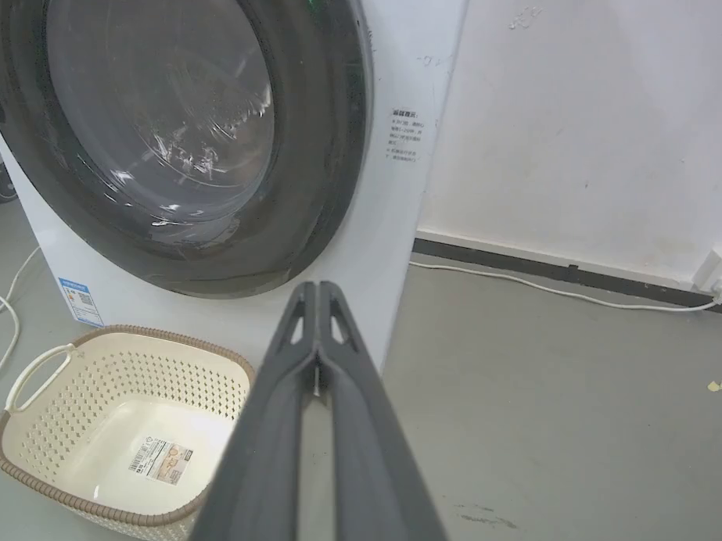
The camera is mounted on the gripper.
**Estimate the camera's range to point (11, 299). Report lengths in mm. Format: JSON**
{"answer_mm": 762}

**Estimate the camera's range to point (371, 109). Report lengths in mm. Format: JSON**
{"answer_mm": 339}

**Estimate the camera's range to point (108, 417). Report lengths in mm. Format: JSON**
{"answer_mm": 570}

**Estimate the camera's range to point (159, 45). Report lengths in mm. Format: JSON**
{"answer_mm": 399}

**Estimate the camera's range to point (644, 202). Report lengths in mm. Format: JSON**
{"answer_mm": 891}

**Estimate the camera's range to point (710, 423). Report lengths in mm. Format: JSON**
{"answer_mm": 731}

